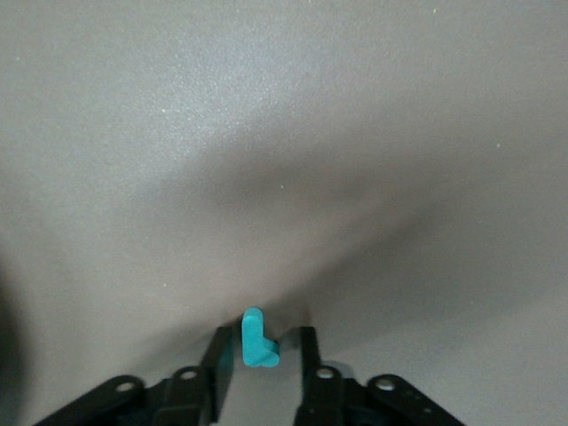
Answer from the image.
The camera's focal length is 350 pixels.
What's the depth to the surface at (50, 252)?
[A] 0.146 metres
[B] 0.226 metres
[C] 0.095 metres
[A]
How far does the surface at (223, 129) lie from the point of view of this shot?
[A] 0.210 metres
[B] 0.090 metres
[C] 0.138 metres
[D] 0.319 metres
[C]
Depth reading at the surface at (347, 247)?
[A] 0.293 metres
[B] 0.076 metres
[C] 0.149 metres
[C]
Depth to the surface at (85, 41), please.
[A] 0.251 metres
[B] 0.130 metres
[B]
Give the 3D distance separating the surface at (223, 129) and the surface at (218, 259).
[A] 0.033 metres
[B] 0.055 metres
[B]
